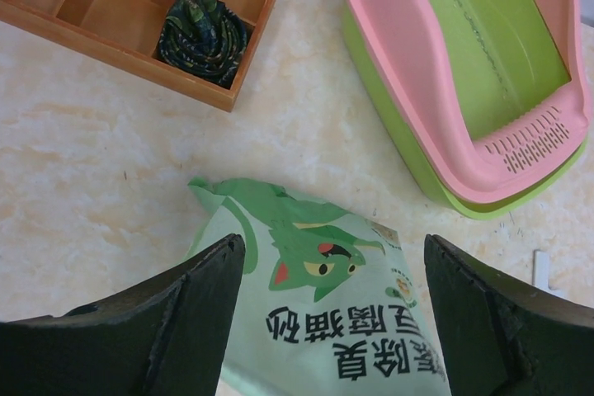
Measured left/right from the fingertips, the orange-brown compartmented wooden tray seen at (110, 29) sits 242 mm left.
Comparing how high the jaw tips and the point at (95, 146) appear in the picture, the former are lower.
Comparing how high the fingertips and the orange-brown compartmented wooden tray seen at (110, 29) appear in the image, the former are lower.
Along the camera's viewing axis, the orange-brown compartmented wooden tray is 381 mm out.
